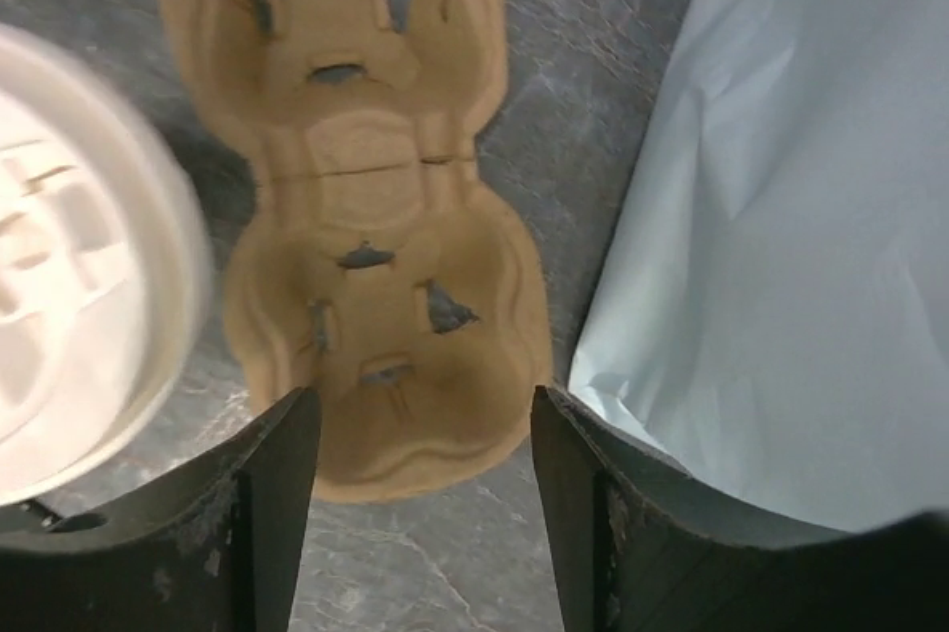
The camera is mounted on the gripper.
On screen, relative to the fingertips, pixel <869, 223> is higher.
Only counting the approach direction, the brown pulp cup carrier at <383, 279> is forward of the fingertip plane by 3.4 in.
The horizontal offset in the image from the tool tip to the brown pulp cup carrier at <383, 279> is 0.6 in to the left.
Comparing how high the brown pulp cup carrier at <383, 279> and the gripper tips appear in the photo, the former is higher.
